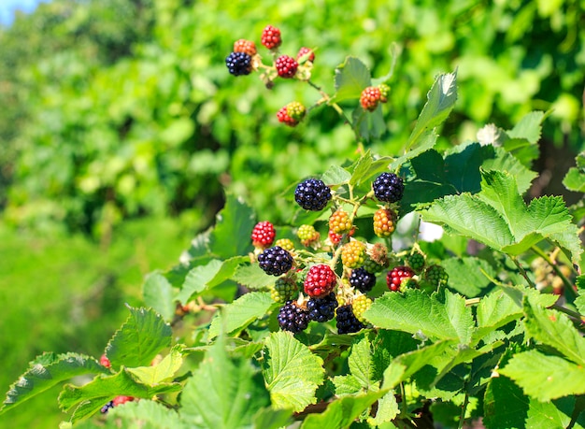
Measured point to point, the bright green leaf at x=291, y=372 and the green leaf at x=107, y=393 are 4 in apart.
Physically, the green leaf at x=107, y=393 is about 3 in in length.
